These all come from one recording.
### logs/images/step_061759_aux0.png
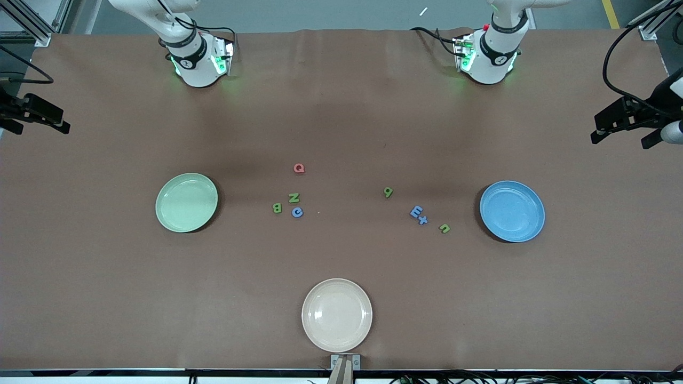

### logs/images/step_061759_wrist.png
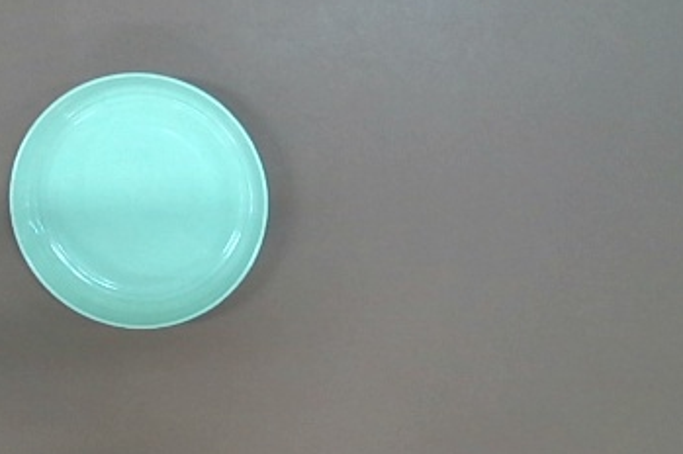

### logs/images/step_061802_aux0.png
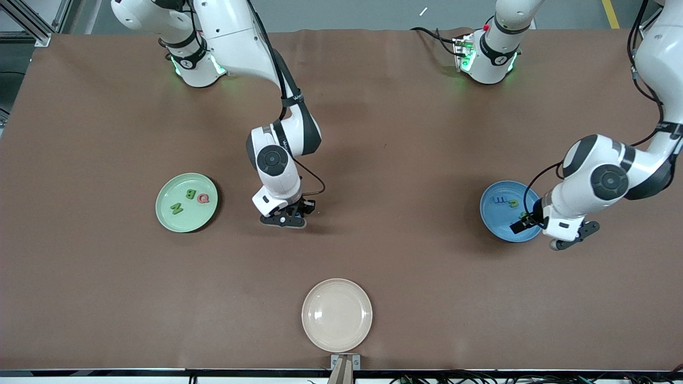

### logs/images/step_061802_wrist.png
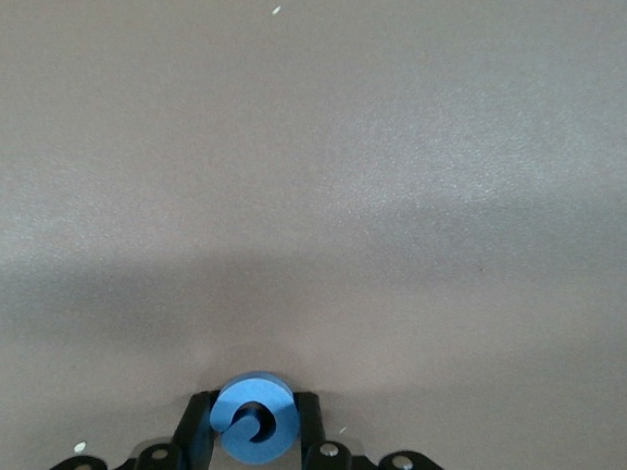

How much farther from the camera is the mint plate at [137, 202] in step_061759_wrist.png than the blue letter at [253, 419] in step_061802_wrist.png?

45.5cm

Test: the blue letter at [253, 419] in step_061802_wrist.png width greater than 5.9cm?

no

